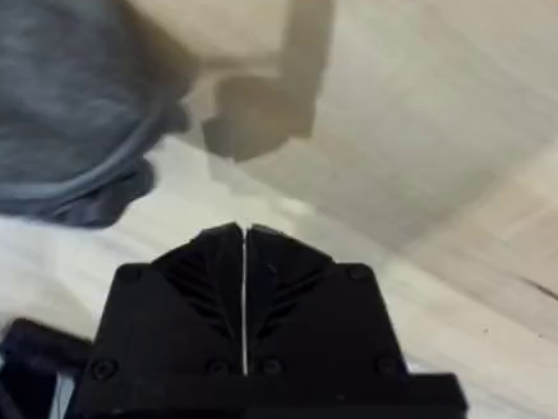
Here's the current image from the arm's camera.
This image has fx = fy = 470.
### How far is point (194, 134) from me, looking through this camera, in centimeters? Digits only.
21.6

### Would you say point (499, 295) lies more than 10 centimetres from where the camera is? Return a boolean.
true

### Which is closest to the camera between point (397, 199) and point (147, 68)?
point (147, 68)

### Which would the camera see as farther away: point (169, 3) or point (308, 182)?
point (308, 182)

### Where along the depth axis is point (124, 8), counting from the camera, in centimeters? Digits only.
17.1

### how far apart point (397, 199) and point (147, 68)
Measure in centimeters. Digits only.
13.7

